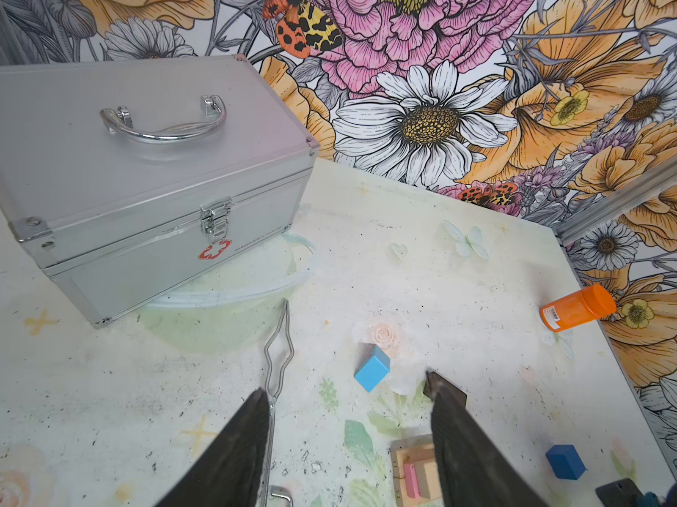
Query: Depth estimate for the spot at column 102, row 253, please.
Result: 232 mm.
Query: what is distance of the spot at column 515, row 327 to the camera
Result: 525 mm.
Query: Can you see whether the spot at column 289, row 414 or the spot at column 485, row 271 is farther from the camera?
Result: The spot at column 485, row 271.
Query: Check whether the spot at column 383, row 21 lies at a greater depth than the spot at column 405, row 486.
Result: Yep.
